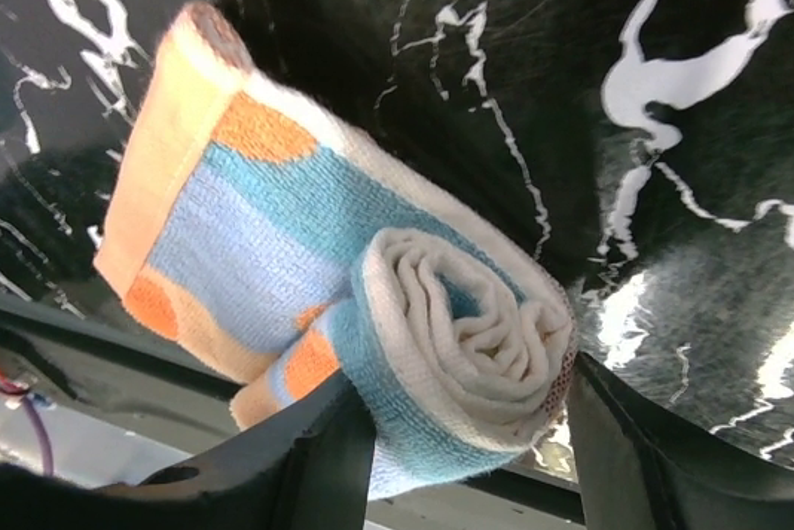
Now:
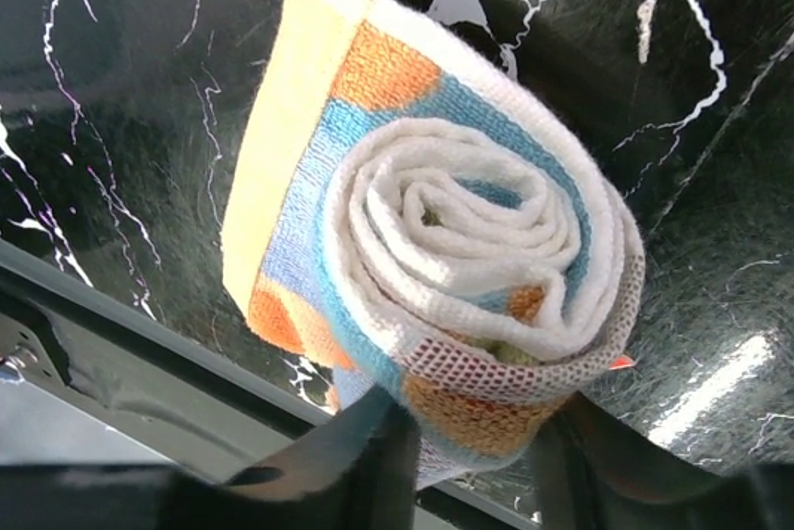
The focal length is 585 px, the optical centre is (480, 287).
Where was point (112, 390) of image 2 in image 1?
[104, 396]
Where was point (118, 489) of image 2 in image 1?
on the gripper
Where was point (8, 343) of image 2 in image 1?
[9, 369]
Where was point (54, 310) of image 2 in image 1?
[26, 331]
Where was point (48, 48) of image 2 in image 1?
out of view
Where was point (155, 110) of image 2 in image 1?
out of view
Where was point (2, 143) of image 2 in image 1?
out of view
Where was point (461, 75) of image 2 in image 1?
moved
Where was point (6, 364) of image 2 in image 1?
[35, 392]
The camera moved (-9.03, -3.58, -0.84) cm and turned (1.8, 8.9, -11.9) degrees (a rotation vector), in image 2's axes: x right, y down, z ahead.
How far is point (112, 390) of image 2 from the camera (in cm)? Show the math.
Same point in image 1: (104, 396)
Lens distortion: small
Without the rotation = (104, 396) rotated by (-1.8, -8.9, 11.9) degrees = (-61, 329)
Shift in x = -61 - 112 = -173 px
Pixels from centre = -61 - 480 = -541 px
Depth = (focal length * move right - pixels from centre * move ahead) / shift = (585 * (-9.03) - (-541) * (-0.84)) / (-173) = (-5282.55 - 454.44) / (-173) = -5736.99 / (-173) = 33.2 cm
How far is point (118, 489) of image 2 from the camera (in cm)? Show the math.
Same point in image 1: it moves with the camera, so can't triangulate
Depth: about 3.4 cm
